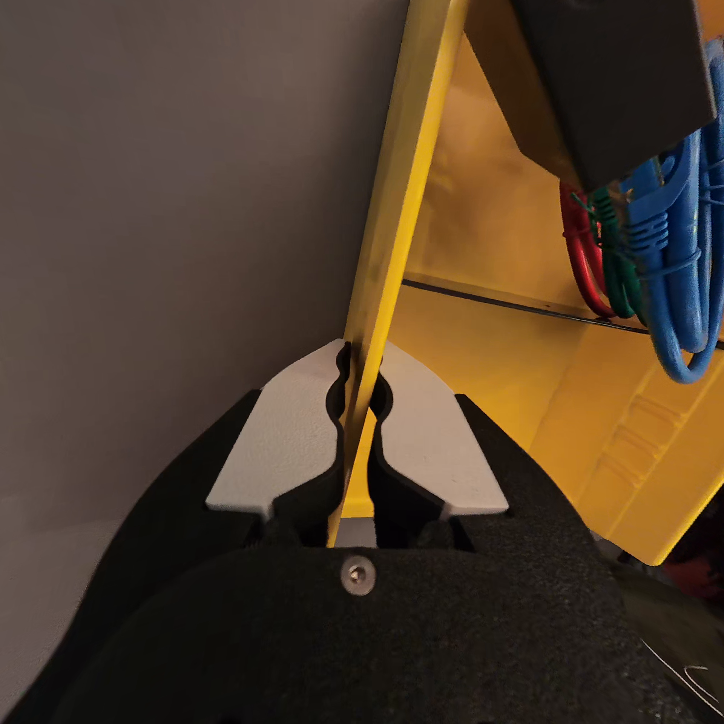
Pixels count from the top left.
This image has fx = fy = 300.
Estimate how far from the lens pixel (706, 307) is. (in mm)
Around 107 mm.

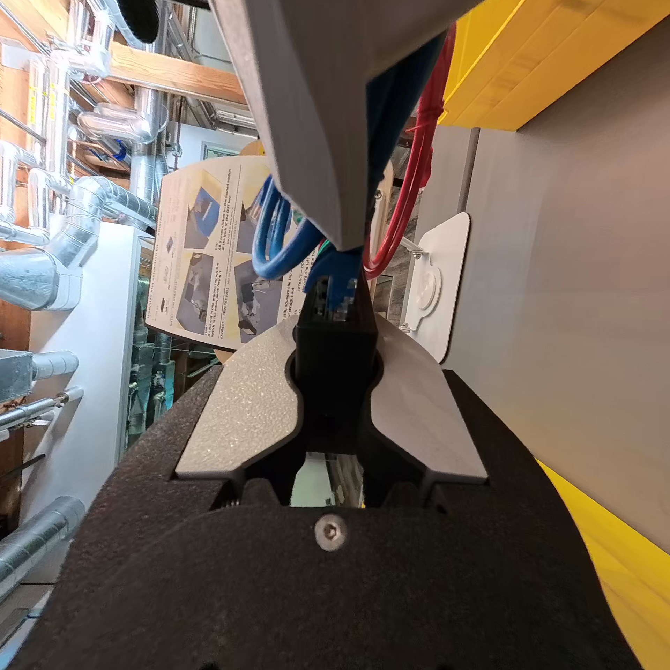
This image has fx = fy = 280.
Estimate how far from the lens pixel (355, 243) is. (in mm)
Around 69 mm.

